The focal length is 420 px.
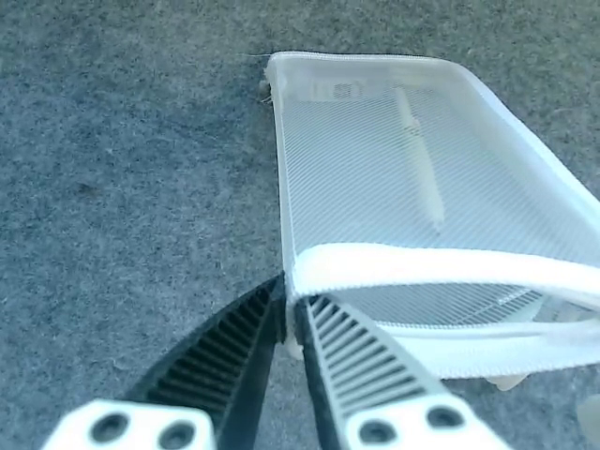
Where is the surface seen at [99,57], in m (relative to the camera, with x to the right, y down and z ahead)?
(-0.138, -0.114, 0.292)

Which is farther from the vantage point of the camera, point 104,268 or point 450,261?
point 104,268

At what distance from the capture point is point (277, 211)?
0.270 metres

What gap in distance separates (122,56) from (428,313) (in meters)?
0.259

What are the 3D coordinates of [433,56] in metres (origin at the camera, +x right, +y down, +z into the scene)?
(0.091, -0.114, 0.291)

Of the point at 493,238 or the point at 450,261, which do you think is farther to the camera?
the point at 493,238

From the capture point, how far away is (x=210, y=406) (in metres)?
0.085

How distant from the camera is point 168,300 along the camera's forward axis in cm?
26.1

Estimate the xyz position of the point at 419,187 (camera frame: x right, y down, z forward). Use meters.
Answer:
(0.065, -0.020, 0.233)

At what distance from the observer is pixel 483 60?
291mm

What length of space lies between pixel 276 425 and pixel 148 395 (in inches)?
7.17

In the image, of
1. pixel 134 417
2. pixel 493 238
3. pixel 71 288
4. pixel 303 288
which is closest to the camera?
pixel 134 417

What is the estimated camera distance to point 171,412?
0.077 metres

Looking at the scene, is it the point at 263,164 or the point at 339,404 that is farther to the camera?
the point at 263,164

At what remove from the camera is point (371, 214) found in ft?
0.724

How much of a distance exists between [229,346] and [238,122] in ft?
0.673

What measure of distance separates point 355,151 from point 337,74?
0.181 ft

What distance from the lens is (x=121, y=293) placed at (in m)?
0.262

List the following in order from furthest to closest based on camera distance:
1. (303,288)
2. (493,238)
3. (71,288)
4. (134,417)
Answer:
(71,288) → (493,238) → (303,288) → (134,417)

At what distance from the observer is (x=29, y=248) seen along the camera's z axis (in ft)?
0.877

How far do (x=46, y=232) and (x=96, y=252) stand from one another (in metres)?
0.035

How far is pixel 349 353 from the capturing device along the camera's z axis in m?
0.100

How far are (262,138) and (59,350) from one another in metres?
0.180
